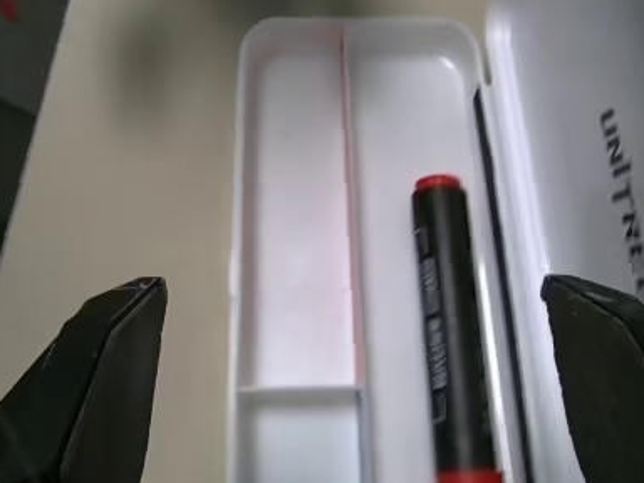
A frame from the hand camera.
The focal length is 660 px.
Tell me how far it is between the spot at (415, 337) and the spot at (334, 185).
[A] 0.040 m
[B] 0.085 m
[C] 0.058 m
C
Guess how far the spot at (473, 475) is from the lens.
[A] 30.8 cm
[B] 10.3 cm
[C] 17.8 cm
C
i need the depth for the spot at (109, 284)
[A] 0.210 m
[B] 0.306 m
A
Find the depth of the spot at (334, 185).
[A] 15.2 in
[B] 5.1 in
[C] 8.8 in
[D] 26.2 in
C
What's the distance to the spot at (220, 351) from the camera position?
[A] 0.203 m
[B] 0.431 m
A
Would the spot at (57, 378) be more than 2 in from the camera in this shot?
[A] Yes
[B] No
A
